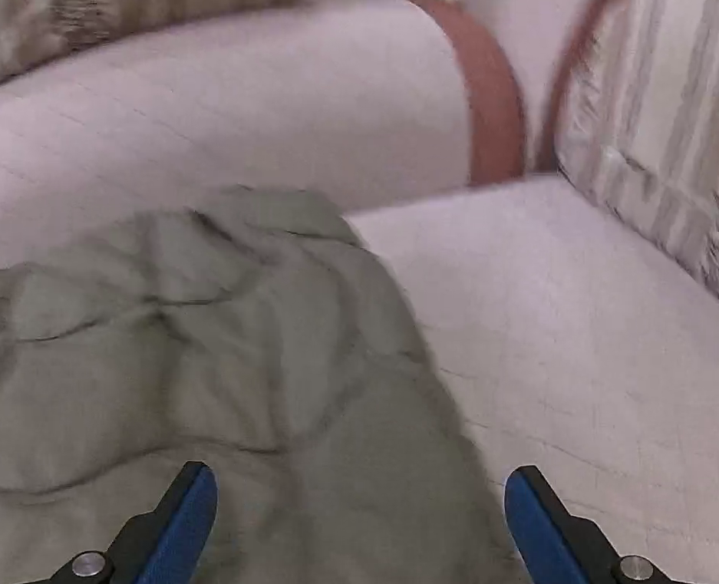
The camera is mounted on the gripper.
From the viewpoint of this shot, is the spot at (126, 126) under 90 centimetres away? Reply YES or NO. YES
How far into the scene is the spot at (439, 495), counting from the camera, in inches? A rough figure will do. About 6 inches from the camera.
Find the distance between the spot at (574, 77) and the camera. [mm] About 503 millimetres.
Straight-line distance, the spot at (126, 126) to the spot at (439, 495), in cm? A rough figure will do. About 41 centimetres apart.
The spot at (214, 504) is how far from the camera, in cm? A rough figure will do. I'd say 10 centimetres.
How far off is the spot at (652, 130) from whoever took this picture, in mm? Its depth is about 419 millimetres.
